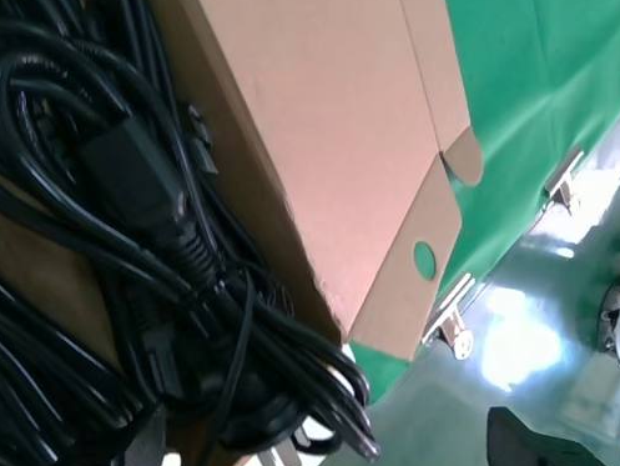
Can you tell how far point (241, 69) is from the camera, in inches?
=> 7.4 inches
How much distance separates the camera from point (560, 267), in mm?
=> 2687 millimeters
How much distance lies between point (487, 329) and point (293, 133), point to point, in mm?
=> 2340 millimeters
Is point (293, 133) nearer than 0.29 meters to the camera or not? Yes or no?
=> Yes
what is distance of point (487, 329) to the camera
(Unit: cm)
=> 233.8 centimeters
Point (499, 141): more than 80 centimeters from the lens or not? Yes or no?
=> No
